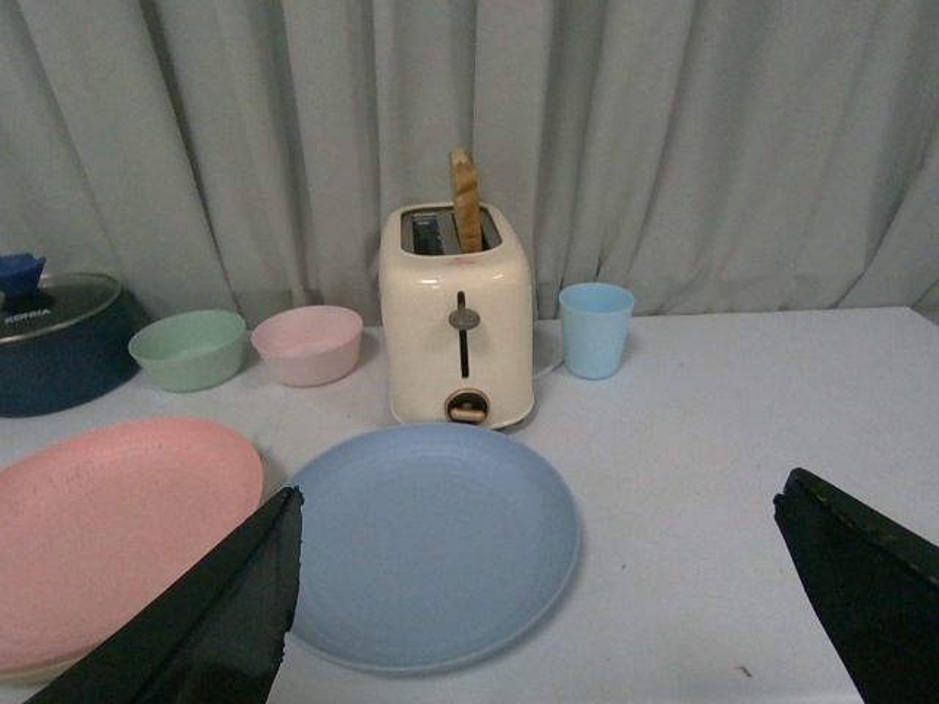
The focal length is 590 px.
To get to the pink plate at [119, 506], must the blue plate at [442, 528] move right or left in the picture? Left.
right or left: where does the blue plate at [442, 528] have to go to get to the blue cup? Right.
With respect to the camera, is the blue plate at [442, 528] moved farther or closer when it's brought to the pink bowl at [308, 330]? Farther.
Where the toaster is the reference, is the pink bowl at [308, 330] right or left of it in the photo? Left.
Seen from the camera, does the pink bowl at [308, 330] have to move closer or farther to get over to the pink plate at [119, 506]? Closer.
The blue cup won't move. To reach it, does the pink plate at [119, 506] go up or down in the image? Up.
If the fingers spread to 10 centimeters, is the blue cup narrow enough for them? Yes.
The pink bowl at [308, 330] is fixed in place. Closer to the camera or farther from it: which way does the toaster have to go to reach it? Farther.
